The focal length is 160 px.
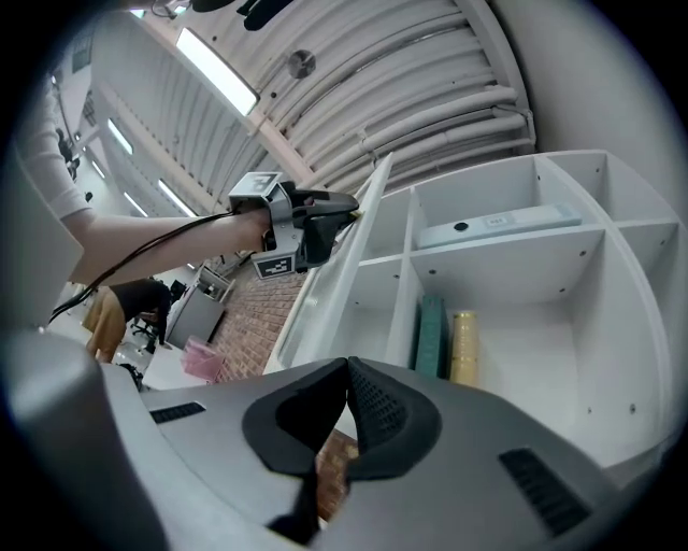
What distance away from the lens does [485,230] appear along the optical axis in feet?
0.86

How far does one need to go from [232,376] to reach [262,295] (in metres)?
0.89

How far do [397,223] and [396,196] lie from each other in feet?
0.42

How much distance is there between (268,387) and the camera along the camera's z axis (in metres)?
0.06

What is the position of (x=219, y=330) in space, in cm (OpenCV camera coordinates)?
(-192.3, 86.7, 198.5)

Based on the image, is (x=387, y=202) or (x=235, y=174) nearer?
(x=387, y=202)

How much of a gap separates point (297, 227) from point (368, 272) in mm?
268

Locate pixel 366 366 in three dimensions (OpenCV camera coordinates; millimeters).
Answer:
(11, 58, 93)

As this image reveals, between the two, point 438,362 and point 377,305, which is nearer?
point 438,362

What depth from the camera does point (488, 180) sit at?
0.40 m

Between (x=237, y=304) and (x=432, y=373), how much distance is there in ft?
8.64

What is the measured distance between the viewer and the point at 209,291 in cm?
221.7

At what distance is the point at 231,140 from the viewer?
1.55 meters

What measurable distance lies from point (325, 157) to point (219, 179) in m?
2.12

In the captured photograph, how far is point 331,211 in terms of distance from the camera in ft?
0.79

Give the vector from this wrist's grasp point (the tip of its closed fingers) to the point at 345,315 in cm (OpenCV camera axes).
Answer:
(-0.2, 10.7, 48.9)

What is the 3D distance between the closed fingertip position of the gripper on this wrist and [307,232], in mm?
179

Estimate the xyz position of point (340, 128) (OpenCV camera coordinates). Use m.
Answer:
(-0.078, -1.414, 1.277)

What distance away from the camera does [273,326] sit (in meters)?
1.19

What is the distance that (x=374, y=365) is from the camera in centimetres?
9.4

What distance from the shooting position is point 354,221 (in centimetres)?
27.1

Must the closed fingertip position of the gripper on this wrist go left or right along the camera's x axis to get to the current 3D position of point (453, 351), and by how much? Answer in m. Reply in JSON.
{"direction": "right", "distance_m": 0.206}

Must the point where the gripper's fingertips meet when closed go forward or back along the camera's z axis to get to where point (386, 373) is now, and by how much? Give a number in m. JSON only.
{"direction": "back", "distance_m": 0.026}

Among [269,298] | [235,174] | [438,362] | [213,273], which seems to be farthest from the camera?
[213,273]

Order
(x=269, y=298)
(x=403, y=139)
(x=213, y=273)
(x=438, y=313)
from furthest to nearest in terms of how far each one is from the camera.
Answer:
(x=213, y=273) > (x=269, y=298) > (x=403, y=139) > (x=438, y=313)

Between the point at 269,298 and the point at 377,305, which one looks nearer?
the point at 377,305

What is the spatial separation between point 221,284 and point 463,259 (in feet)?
12.06
